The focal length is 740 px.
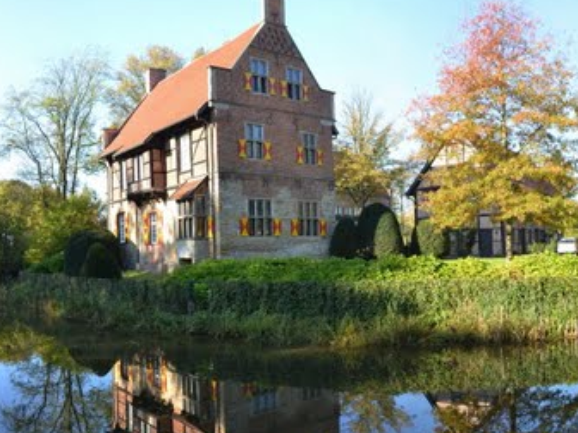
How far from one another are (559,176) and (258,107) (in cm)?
1222

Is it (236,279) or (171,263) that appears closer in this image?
(236,279)

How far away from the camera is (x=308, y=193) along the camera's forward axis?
30780 mm

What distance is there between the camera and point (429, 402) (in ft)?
38.5

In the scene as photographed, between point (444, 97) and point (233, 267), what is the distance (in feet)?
27.7

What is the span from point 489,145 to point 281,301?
9021 millimetres

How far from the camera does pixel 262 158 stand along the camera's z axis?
1163 inches

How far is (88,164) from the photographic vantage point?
50475mm

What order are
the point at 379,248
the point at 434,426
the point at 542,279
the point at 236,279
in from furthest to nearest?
1. the point at 379,248
2. the point at 236,279
3. the point at 542,279
4. the point at 434,426

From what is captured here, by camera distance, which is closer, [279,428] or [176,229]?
[279,428]

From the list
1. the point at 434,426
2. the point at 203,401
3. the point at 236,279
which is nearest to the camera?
the point at 434,426

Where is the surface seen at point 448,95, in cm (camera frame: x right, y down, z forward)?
(511, -383, 2308)

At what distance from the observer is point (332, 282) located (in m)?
17.7

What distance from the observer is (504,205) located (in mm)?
22795

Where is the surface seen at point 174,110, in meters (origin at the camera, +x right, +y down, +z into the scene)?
(-4.36, -4.26, 32.07)

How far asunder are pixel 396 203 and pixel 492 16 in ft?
111

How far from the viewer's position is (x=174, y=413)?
39.9 ft

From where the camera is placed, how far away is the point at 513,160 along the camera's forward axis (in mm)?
22212

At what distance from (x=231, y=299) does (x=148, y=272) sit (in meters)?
13.8

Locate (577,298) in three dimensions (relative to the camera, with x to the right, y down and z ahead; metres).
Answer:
(7.12, 1.98, 17.15)

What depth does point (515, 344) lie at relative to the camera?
16.4 meters

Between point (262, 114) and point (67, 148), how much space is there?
76.2ft

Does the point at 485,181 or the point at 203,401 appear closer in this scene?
the point at 203,401
